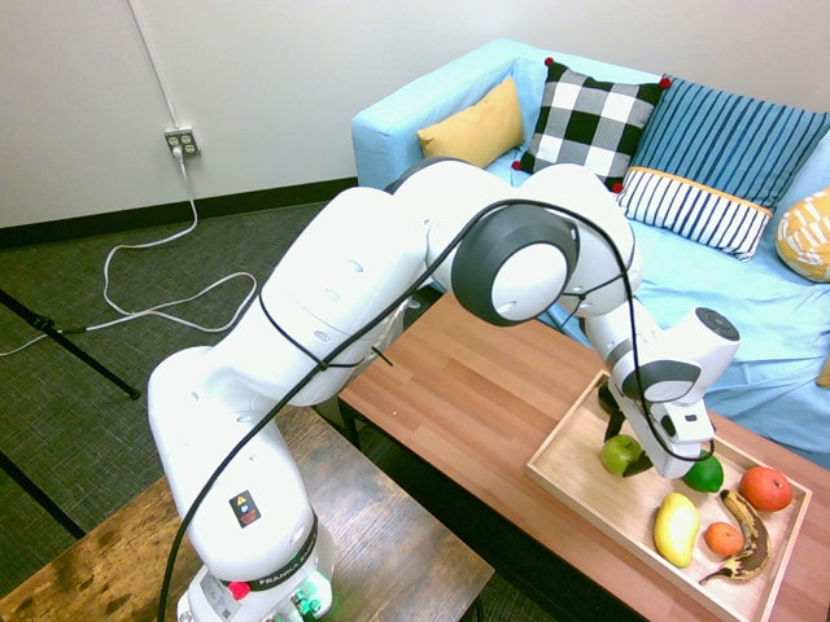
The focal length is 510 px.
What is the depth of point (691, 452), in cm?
76.0
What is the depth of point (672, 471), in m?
0.774
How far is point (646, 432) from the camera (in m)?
0.832
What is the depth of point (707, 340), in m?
0.686
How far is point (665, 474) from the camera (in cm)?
78.5
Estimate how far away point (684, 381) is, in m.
0.687
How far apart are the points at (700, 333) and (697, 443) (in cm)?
18.0
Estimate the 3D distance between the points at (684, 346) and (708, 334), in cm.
3.5
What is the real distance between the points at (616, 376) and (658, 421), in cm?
13.3
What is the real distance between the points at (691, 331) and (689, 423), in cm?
15.4
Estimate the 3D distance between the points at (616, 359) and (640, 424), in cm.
20.1
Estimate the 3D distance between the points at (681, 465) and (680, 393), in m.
0.140
